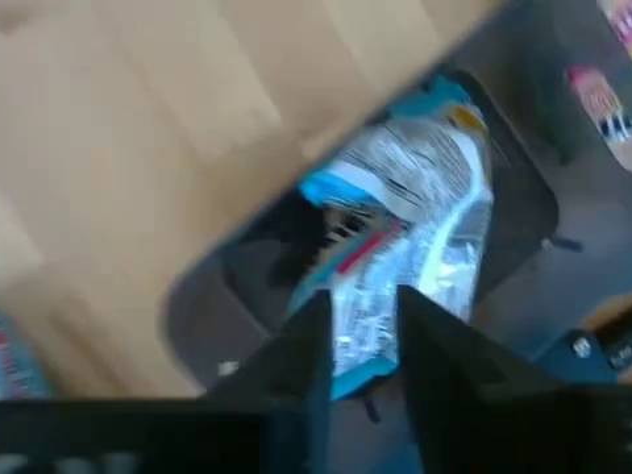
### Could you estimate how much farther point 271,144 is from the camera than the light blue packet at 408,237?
6.5 cm.

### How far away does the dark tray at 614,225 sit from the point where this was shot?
24.8 cm.

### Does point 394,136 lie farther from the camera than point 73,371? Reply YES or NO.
NO.

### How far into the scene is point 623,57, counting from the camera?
19.4 cm.

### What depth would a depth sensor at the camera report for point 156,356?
23.3 cm.

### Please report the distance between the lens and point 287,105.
22.0 cm.

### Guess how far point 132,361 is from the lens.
23.2 cm.

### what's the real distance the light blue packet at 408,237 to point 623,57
14.2 cm.

